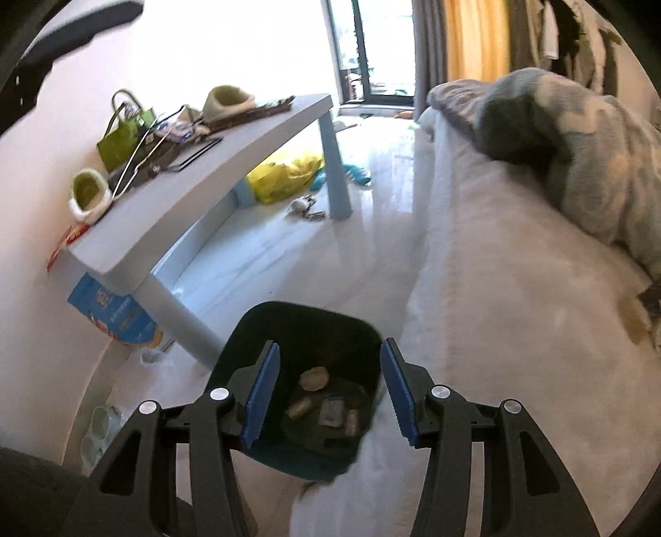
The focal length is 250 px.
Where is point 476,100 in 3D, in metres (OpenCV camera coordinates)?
(0.248, -0.301, 0.296)

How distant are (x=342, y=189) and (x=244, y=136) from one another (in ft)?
1.585

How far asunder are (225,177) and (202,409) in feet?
1.212

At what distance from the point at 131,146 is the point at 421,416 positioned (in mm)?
777

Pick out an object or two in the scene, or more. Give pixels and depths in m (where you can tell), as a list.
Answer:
- green bag [123, 139]
- blue packet [111, 310]
- dark teal trash bin [255, 330]: 0.380 m
- white bed [516, 330]: 0.129 m
- yellow bag [288, 175]: 1.005 m

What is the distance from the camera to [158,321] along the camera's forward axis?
322 mm

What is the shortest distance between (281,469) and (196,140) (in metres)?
0.627

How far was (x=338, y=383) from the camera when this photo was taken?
53.3cm

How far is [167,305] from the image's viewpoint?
0.325 m

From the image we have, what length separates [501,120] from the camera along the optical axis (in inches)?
7.64

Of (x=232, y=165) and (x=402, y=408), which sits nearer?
(x=402, y=408)

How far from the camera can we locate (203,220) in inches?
36.79

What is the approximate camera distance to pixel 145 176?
1.270ft

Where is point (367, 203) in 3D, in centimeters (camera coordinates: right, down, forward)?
(14.7, -29.7, 96.3)

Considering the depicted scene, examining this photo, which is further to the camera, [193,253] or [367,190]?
[367,190]

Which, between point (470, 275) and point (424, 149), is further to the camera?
point (424, 149)

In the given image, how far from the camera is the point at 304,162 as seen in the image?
3.467 ft

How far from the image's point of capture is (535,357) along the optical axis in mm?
112
